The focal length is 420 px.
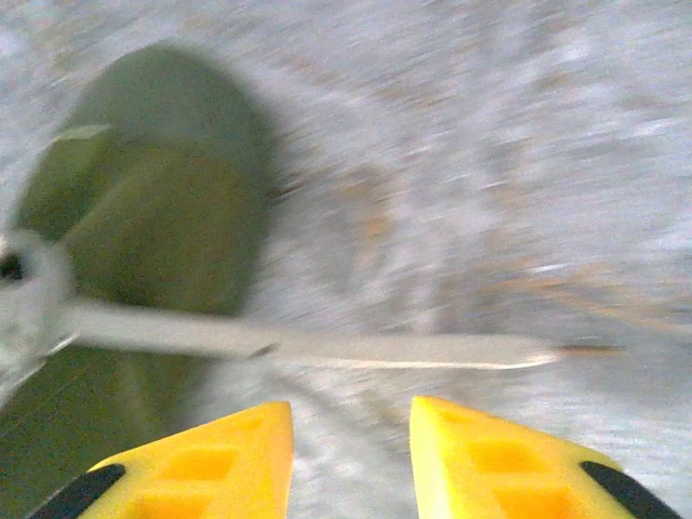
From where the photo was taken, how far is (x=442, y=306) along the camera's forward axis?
153 mm

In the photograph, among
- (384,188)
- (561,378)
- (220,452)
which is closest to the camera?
(220,452)

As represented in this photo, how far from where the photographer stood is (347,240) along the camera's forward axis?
164 millimetres

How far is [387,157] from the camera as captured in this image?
0.16 metres

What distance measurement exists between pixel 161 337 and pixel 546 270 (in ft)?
0.43

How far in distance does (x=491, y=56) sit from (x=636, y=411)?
133mm

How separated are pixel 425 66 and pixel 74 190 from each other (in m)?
0.14

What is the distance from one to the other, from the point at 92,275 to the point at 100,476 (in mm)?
92

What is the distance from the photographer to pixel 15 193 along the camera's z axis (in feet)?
0.69

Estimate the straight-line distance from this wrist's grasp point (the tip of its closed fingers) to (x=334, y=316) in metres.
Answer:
0.07

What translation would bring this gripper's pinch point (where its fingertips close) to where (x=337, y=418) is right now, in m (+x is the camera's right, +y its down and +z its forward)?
(-0.005, 0.024, 0.065)

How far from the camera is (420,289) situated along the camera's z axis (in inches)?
6.13

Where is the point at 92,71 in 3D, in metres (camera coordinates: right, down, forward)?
(-0.126, -0.093, 0.206)

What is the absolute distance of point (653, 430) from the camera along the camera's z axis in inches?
5.23

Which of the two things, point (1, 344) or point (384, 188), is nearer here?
point (1, 344)

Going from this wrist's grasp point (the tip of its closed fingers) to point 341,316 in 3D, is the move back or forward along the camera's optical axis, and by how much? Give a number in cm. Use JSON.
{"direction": "forward", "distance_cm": 6.9}

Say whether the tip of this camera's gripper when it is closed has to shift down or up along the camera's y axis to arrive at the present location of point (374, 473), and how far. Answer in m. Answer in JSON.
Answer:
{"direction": "down", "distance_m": 0.042}

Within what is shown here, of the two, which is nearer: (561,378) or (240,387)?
(561,378)

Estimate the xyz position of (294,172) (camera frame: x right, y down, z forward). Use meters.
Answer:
(-0.022, -0.036, 0.173)

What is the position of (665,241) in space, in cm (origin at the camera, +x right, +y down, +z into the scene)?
(10.4, -0.6, 13.7)

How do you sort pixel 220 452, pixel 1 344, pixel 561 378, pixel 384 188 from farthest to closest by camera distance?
pixel 384 188 > pixel 561 378 > pixel 1 344 > pixel 220 452

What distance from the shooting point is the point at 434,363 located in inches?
5.97

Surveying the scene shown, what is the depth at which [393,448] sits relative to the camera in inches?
6.00

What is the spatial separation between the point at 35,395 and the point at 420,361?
0.413 feet

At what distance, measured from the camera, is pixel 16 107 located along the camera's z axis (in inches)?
8.50

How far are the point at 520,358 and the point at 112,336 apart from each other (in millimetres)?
136

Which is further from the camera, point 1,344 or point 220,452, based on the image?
point 1,344
